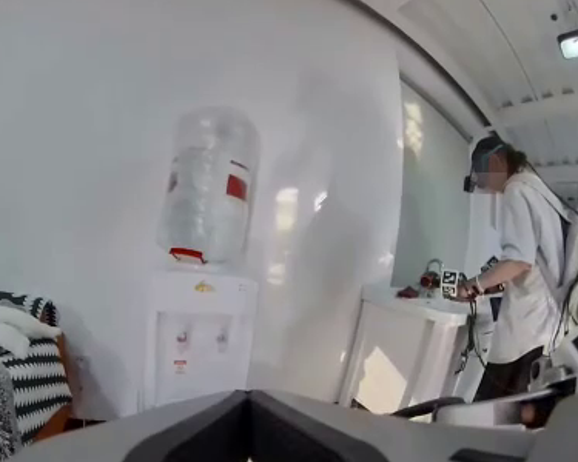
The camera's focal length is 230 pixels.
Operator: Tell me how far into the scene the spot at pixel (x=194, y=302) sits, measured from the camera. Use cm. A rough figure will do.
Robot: 51 cm
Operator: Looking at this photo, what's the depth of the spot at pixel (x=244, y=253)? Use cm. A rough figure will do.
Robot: 88 cm
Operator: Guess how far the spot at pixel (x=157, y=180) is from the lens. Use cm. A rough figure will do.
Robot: 74 cm
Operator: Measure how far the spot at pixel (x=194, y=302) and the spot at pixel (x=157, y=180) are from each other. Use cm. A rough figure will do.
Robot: 49 cm
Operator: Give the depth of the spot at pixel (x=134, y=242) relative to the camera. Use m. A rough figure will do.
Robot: 0.69 m
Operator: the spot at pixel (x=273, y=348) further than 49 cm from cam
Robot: yes
